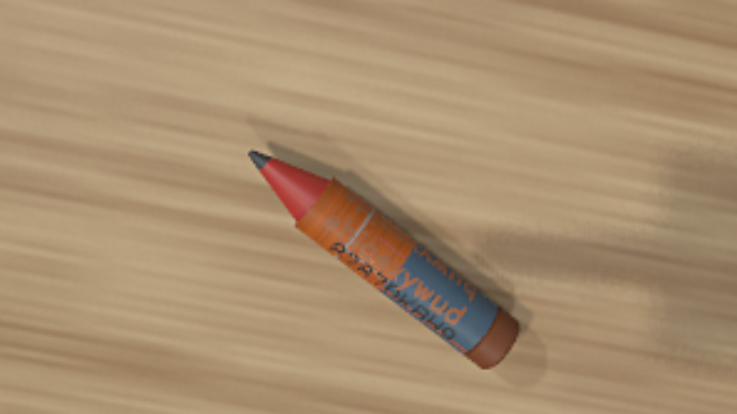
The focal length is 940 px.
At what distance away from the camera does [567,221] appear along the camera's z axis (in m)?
0.253

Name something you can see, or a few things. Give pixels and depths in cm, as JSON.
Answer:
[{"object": "marker", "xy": [393, 261], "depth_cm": 24.6}]

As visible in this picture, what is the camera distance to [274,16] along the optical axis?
0.246 metres

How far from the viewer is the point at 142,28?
25.1cm

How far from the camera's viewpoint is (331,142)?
10.02 inches

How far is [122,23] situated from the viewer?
0.252 meters

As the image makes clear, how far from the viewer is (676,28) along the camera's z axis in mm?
233

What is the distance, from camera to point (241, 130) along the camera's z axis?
10.10 inches
